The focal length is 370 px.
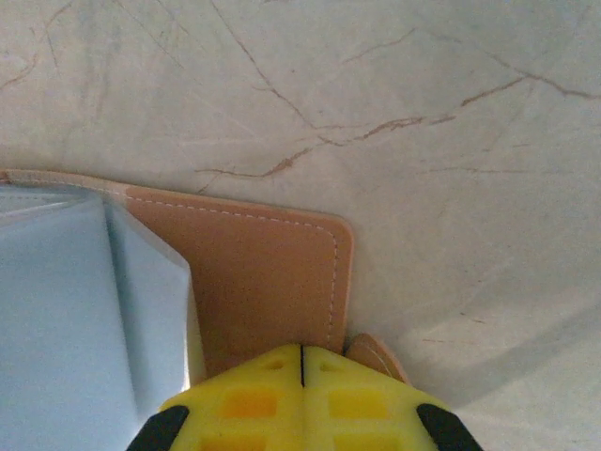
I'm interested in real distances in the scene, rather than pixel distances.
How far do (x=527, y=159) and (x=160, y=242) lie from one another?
84 mm

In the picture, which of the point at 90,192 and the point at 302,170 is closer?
the point at 302,170

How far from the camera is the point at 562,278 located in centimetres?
6.7

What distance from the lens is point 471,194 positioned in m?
0.068

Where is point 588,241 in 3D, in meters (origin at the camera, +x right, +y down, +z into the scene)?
(0.051, 0.003, 0.063)

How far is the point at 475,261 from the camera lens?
72 mm

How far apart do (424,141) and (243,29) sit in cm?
4.1

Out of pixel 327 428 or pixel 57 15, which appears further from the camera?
pixel 57 15

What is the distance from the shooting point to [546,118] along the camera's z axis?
59mm

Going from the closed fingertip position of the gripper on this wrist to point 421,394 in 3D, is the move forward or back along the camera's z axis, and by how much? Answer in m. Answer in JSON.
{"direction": "back", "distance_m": 0.026}

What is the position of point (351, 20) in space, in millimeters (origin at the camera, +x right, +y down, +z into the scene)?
(10, -36, 64)

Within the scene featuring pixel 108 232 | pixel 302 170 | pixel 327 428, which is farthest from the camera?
pixel 108 232

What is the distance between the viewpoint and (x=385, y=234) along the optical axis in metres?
0.077

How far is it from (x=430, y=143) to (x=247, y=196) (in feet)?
0.136

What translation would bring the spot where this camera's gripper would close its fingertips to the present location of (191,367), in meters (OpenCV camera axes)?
(-0.030, 0.003, 0.006)

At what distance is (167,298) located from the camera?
0.319ft

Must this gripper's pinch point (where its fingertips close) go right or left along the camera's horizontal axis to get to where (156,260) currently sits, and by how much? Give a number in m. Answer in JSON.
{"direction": "left", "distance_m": 0.038}

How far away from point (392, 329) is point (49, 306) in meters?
0.086

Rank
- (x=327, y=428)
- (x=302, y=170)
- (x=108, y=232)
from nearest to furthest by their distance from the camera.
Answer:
(x=327, y=428)
(x=302, y=170)
(x=108, y=232)

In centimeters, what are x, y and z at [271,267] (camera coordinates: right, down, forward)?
(-0.6, 1.0, 8.8)

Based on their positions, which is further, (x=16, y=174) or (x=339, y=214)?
(x=16, y=174)

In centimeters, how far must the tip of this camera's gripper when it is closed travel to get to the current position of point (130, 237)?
5.5

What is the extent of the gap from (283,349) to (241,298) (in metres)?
0.017

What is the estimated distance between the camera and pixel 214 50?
2.97 inches

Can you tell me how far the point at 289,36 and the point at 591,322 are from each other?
7.8cm

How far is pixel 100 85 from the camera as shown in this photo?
89 millimetres

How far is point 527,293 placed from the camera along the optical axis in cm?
7.1
